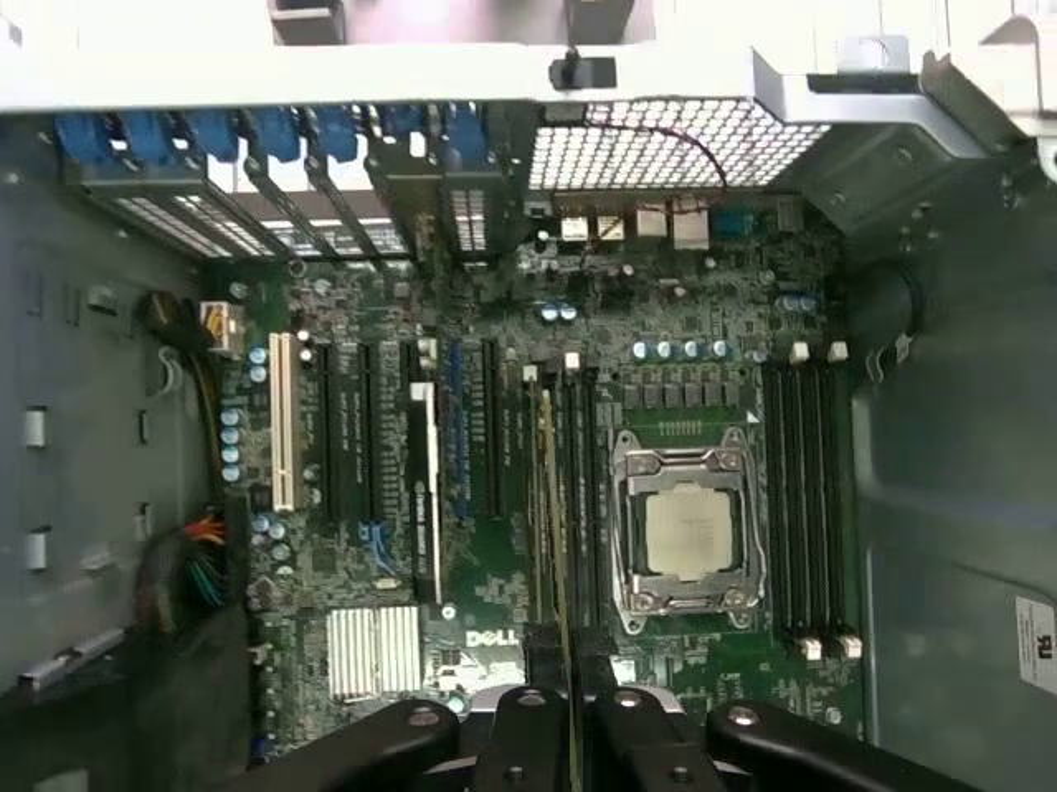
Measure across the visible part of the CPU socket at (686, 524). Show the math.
True span ≈ 8.2 cm
Endpoints: (682, 449), (691, 612)
Apparent span = √((691 - 682)² + (612 - 449)²) = 163 px
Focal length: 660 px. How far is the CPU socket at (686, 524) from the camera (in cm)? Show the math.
Distance from the camera = focal length × true span / apparent span = 660 × 8.2 / 163 = 33.2 cm
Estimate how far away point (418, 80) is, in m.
0.18
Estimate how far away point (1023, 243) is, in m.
0.23
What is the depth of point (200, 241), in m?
0.29
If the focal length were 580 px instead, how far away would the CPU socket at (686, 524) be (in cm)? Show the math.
Distance from the camera = focal length × true span / apparent span = 580 × 8.2 / 163 = 29.2 cm
